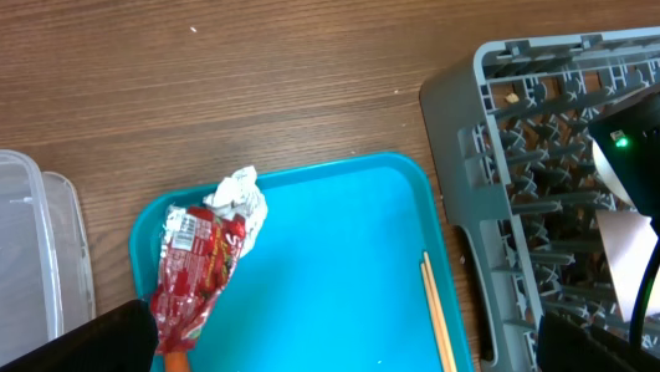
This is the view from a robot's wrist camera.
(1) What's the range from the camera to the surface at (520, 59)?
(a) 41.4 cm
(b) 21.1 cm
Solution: a
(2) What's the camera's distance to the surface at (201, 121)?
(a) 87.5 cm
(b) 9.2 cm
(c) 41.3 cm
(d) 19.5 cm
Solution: c
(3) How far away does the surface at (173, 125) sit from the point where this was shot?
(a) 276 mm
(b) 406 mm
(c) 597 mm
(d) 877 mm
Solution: b
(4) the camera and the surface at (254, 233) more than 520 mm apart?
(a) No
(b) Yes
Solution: a
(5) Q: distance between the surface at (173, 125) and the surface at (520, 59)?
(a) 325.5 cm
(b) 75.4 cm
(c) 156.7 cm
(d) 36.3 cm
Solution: d
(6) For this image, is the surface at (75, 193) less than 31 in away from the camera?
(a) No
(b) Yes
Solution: b
